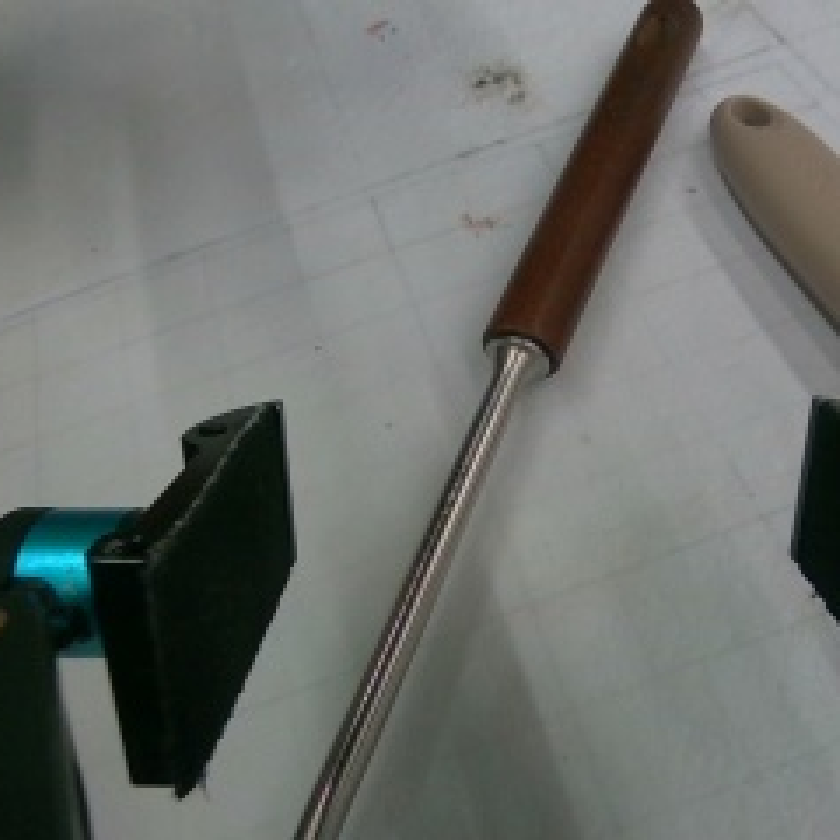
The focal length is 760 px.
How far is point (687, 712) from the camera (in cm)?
13.1
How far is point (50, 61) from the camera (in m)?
0.268
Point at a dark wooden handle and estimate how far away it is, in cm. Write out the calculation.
Position in the image: (554, 274)
Edges: (568, 163), (632, 191)
Apparent span = √((632 - 568)² + (191 - 163)²) = 70 px
Actual span ≈ 1.6 cm
Depth = focal length × actual span / apparent span = 760 × 1.6 / 70 = 17.4 cm
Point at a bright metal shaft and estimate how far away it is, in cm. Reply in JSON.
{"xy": [519, 358], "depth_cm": 15.3}
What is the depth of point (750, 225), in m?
0.182
